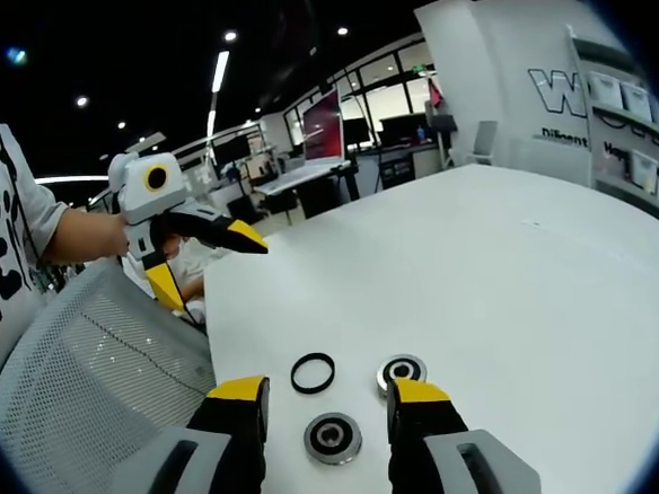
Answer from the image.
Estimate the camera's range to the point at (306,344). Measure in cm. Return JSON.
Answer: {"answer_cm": 24.2}
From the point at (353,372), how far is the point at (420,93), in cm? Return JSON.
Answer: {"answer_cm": 346.1}
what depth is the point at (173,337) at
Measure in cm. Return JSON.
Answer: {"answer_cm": 23.8}
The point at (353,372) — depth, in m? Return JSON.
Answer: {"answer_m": 0.197}
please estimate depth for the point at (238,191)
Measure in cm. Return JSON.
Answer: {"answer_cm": 295.7}
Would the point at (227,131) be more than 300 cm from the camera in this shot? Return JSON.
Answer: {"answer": true}
